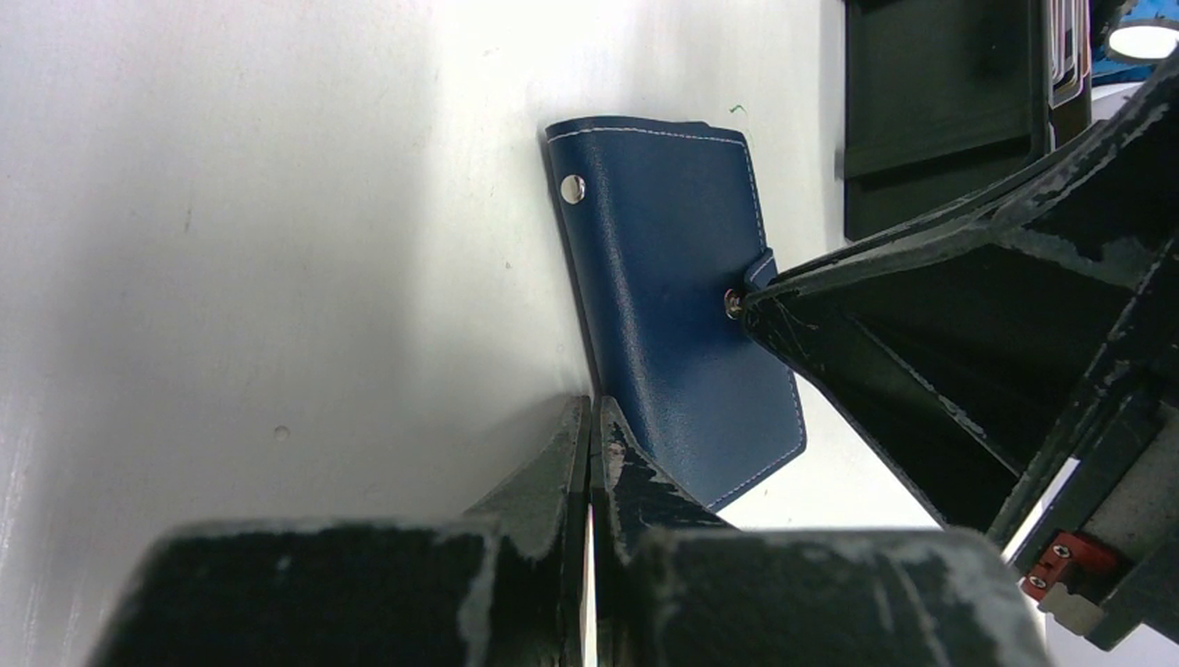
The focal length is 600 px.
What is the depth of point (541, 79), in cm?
15.1
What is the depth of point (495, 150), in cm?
14.0
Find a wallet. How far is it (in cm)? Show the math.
Location: (656, 188)
Edge pixels: (641, 120), (725, 504)
Span in the image = √((725 - 641)² + (504 - 120)²) = 393 px
Physical span ≈ 10.7 cm
Depth = focal length · physical span / span in the image = 600 · 10.7 / 393 = 16.3 cm
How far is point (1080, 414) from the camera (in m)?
0.087
